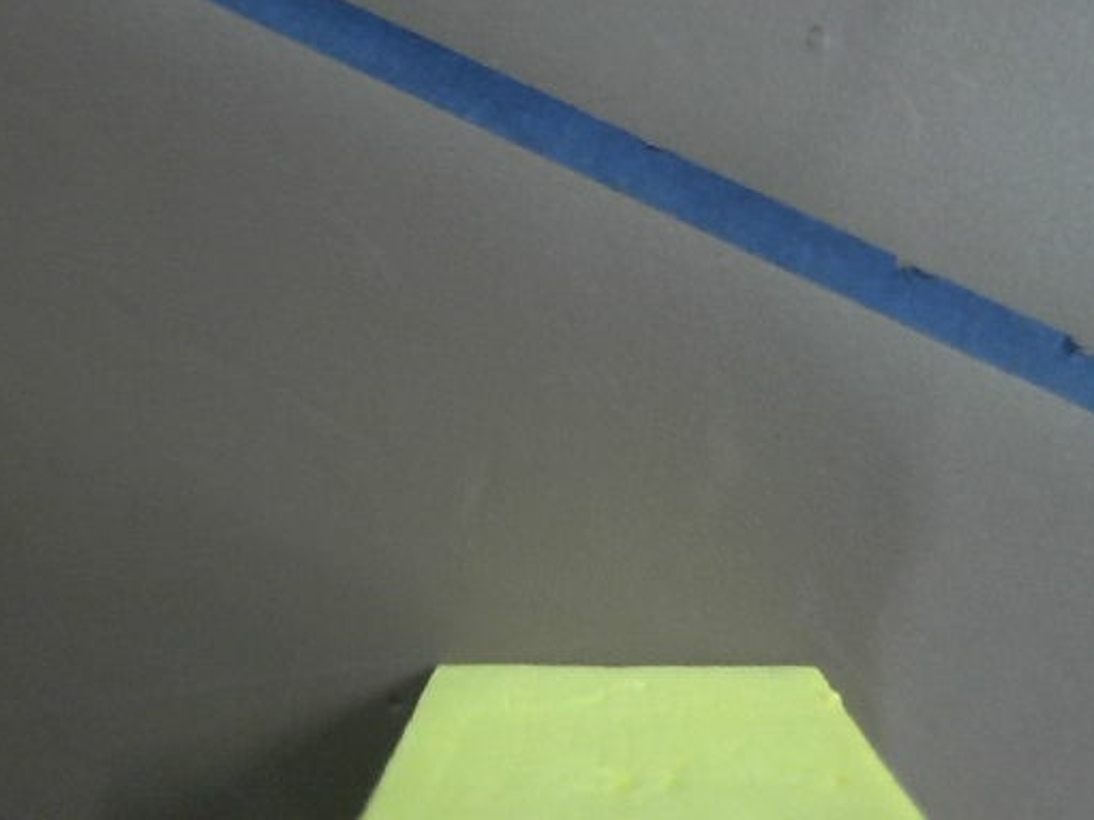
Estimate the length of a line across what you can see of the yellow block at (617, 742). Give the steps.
Physical size ≈ 6.1 cm
Edges: (399, 742), (868, 742)
Size in pixels = 868 - 399 = 469 px
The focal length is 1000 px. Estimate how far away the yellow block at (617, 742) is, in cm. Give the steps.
Distance = focal length * physical size / size in pixels = 1000 * 6.1 / 469 = 13.0 cm
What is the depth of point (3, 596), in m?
0.164
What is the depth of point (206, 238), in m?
0.166
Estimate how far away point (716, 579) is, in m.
0.163
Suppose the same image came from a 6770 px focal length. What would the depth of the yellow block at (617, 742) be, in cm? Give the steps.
Distance = focal length * physical size / size in pixels = 6770 * 6.1 / 469 = 88.1 cm
